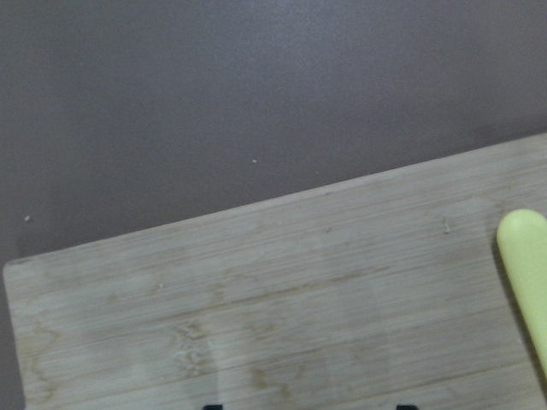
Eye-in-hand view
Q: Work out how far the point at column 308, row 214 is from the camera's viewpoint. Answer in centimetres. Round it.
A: 16
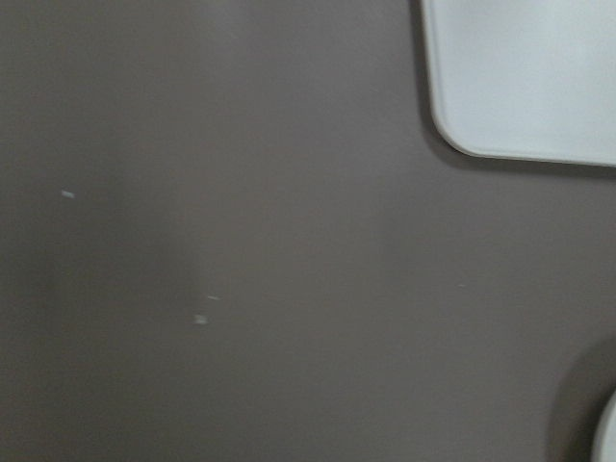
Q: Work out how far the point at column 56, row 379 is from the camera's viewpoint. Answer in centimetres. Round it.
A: 25
